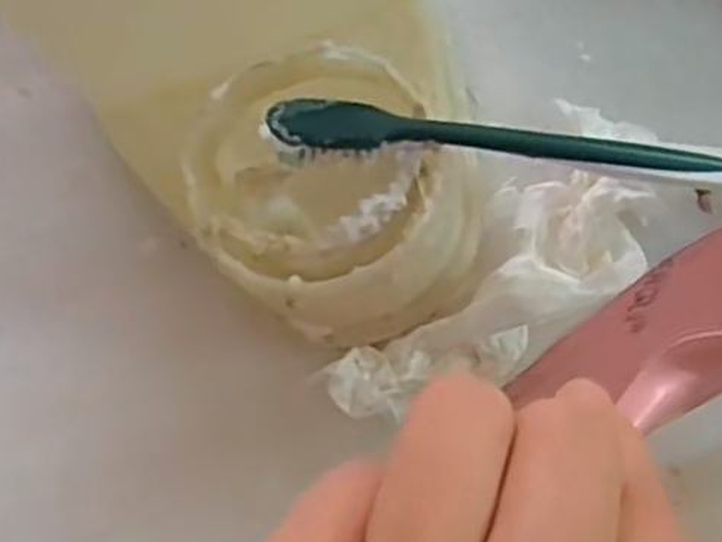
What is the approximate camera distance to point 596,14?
0.294 m

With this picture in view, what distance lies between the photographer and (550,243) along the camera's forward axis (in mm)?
270

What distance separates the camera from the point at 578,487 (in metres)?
0.130

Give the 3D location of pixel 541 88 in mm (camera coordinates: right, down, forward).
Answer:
(59, -60, 290)

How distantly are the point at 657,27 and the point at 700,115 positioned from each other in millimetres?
34

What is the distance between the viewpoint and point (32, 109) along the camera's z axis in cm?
32.9

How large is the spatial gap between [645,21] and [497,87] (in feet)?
0.179

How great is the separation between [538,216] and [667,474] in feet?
0.284

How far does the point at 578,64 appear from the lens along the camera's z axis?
29.1 centimetres

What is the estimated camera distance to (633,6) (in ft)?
0.952

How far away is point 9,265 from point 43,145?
0.133ft

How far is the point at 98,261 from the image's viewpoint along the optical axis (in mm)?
307

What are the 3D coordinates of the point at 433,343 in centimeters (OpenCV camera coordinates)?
(2.3, 2.1, 26.8)

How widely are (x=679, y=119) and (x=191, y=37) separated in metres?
0.145

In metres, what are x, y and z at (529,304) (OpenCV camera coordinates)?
(0.046, 0.009, 0.242)

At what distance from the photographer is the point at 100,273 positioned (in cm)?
30.6

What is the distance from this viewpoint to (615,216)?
267 millimetres

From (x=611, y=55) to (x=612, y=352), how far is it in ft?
0.419

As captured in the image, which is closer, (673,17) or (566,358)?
(566,358)
